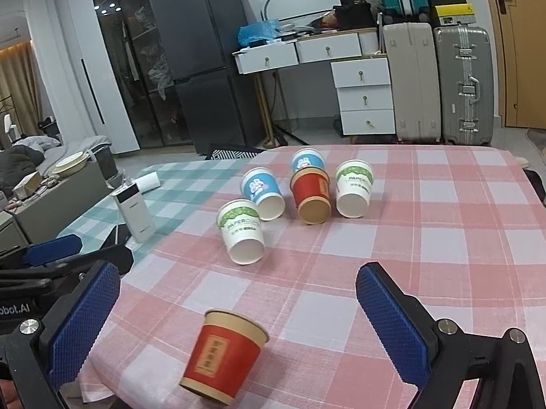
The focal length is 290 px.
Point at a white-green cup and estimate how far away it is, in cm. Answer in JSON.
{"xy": [242, 231], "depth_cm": 39.4}
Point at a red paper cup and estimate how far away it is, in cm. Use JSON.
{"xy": [224, 353], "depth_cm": 21.9}
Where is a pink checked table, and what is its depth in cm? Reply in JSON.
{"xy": [436, 283], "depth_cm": 25.7}
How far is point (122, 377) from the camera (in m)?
0.27
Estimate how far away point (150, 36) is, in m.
2.35
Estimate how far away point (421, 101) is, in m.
1.38
